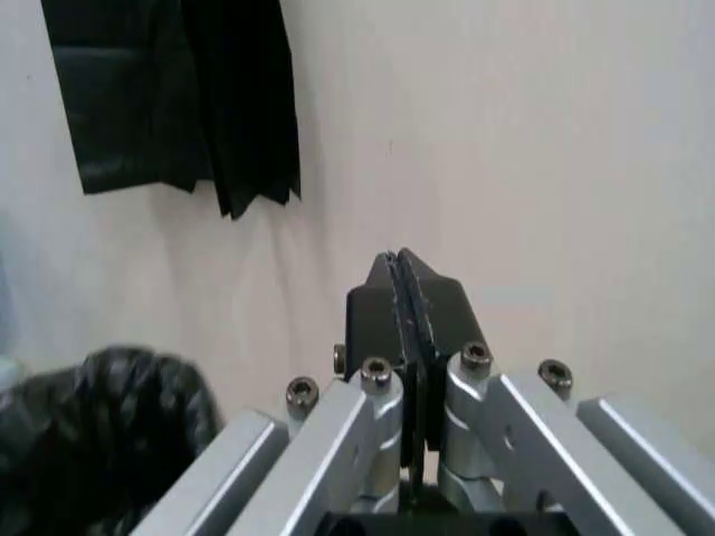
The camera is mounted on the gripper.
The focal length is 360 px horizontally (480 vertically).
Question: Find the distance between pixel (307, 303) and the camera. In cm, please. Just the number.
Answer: 52.4

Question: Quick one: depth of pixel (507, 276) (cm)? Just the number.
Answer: 46.0

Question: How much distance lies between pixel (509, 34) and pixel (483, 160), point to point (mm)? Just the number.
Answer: 102

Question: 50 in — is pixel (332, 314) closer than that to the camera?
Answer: yes

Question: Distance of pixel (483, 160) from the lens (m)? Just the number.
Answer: 0.425

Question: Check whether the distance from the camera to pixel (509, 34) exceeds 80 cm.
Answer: no

